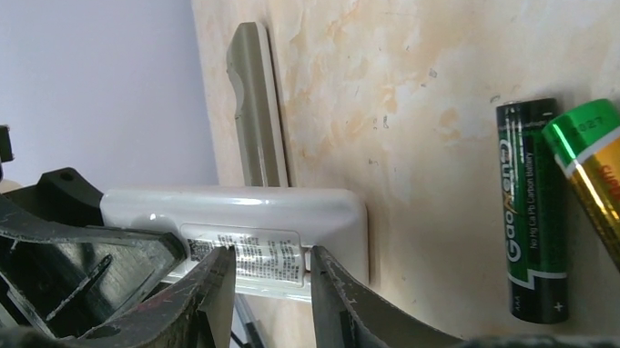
the gold-orange battery seen at column 616, row 183 distance from fingertips	11 centimeters.
the green-black battery seen at column 531, row 174 horizontal side vs hand	Right.
